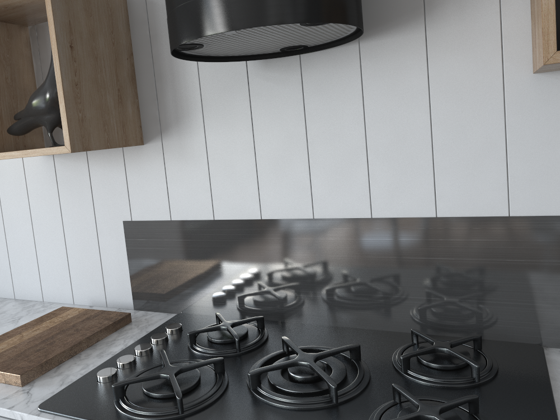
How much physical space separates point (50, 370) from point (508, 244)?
3.73ft

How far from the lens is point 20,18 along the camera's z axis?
1.47m

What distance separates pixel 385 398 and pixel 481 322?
36 cm

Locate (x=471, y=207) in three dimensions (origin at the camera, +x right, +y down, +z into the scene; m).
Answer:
(0.44, -0.01, 1.16)

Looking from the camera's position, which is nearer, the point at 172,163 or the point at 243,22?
the point at 243,22

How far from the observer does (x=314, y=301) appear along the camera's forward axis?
136cm

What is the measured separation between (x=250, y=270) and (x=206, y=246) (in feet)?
0.51

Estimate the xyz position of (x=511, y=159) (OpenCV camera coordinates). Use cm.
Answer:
(51, -11, 111)

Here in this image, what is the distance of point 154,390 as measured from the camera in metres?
1.04

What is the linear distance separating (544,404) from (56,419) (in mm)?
936

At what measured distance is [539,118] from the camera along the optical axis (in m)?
1.08

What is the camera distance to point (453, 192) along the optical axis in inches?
46.2

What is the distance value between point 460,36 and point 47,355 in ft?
4.12

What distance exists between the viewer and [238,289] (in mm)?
1448

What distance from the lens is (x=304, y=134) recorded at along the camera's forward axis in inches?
50.6

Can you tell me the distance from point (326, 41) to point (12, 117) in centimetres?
104

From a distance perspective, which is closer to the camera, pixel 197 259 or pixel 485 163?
pixel 485 163

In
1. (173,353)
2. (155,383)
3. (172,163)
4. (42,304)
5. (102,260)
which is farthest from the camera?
(42,304)

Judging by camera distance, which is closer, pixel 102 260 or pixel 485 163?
pixel 485 163

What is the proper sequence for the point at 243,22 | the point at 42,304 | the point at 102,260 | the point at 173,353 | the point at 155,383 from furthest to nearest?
the point at 42,304 → the point at 102,260 → the point at 173,353 → the point at 155,383 → the point at 243,22

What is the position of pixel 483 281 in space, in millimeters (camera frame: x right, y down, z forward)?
(468, 163, 1184)

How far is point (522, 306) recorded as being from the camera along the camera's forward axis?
1163mm

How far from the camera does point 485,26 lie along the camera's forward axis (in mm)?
1081
